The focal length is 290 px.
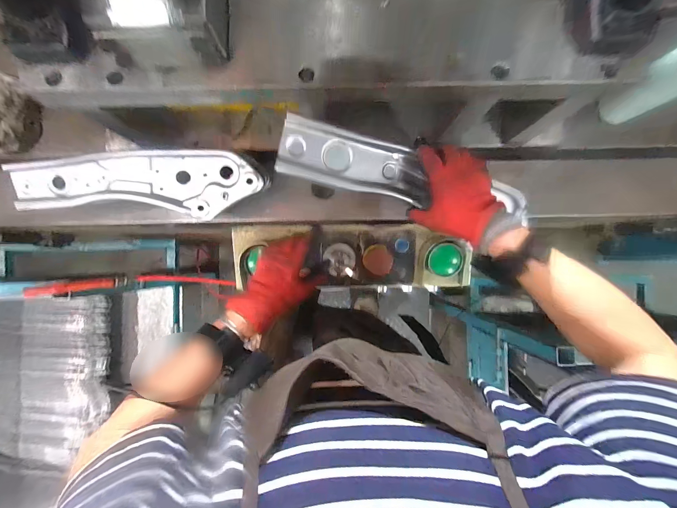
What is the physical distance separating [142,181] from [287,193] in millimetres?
252

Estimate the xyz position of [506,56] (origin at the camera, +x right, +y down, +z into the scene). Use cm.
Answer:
(23.6, -27.8, 40.3)

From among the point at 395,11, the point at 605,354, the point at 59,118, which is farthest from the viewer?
the point at 59,118

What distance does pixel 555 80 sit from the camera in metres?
0.374

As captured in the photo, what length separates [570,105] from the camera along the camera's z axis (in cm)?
42.4

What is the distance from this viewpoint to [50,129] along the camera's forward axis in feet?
1.987

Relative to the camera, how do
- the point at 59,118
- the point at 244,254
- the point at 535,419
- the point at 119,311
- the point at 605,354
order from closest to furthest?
the point at 535,419 < the point at 605,354 < the point at 244,254 < the point at 59,118 < the point at 119,311

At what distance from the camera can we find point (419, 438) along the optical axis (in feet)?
0.737

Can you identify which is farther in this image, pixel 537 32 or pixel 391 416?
pixel 537 32

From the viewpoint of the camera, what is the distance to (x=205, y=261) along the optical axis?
4.153 feet

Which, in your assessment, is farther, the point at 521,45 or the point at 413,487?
the point at 521,45

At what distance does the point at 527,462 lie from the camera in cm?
19.8

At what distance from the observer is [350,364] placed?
27.5 centimetres

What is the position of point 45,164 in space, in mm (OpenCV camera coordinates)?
(-520, -159, 508)

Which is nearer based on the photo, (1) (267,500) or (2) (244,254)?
(1) (267,500)

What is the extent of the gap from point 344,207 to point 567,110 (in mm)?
385

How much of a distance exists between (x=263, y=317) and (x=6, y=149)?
2.104 feet

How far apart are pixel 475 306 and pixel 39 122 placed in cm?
123.8

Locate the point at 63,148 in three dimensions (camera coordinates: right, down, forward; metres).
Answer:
(-0.615, -0.235, 0.640)

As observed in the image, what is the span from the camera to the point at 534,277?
353mm

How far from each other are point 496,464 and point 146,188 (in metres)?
0.598

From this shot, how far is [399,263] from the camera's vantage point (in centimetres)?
62.9

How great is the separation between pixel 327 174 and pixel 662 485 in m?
0.416
